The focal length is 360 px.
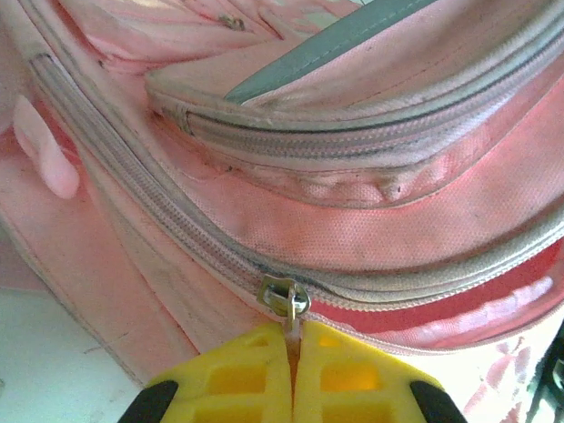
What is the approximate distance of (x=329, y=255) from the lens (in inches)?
4.10

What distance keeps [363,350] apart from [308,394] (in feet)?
0.065

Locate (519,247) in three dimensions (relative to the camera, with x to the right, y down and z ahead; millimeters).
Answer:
(70, 11, 105)

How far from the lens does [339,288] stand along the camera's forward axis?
0.336 feet

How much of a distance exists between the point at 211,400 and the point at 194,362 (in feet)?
0.043

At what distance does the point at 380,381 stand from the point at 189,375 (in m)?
0.035

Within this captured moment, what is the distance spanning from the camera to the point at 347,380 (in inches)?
2.84

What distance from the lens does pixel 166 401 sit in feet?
0.191

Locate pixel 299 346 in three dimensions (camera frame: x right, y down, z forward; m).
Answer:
(0.004, 0.029, 0.078)

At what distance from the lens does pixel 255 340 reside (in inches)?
3.20

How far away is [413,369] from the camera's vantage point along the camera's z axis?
6.8 cm

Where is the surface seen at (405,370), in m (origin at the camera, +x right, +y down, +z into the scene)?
(0.023, 0.030, 0.068)

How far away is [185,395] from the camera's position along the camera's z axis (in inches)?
2.37

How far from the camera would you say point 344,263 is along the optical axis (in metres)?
0.104

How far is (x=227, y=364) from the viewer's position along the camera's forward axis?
7.1 centimetres

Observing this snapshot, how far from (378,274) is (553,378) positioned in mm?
408

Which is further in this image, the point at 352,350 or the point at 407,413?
the point at 352,350
